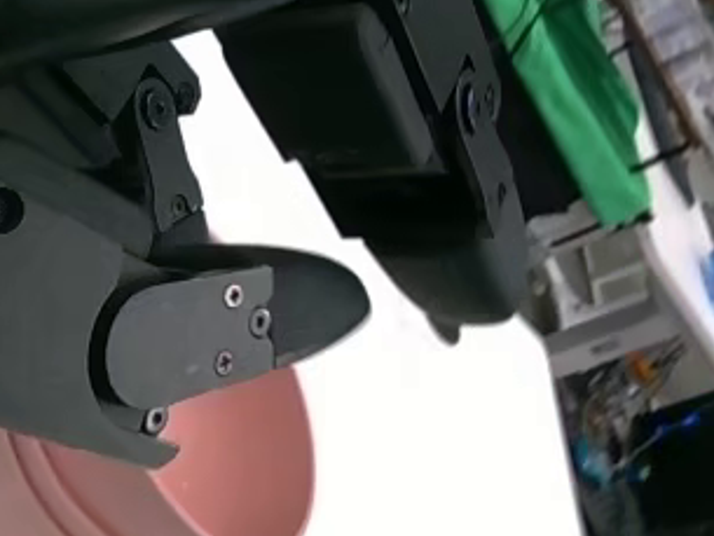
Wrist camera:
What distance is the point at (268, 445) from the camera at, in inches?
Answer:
about 13.1 inches
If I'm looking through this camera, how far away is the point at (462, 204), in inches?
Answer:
about 5.3 inches
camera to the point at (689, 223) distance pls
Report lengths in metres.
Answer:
about 1.583 metres
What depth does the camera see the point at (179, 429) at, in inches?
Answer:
about 12.8 inches
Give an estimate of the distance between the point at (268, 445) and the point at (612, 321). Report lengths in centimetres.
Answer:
about 124.0 centimetres
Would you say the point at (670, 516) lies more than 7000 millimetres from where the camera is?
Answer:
nope
